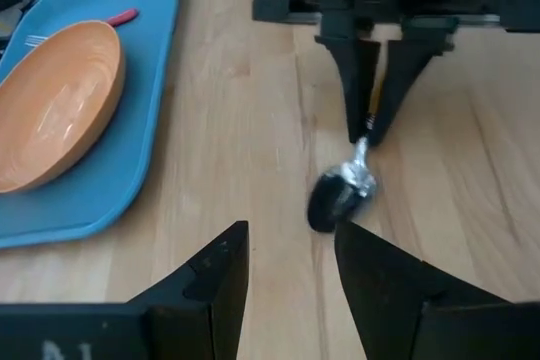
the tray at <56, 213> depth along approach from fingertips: 22.1 cm.
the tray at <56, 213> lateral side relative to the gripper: Left.
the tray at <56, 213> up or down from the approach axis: Down.
